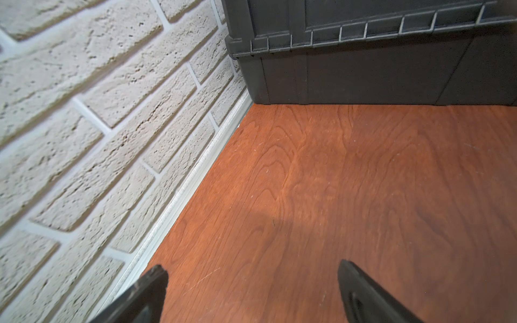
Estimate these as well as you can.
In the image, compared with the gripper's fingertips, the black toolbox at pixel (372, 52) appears higher.
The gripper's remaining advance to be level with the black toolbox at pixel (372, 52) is 194 millimetres.
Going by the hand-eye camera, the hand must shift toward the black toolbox up.
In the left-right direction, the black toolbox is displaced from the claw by 144 millimetres right.
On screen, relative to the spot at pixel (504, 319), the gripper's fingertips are higher.
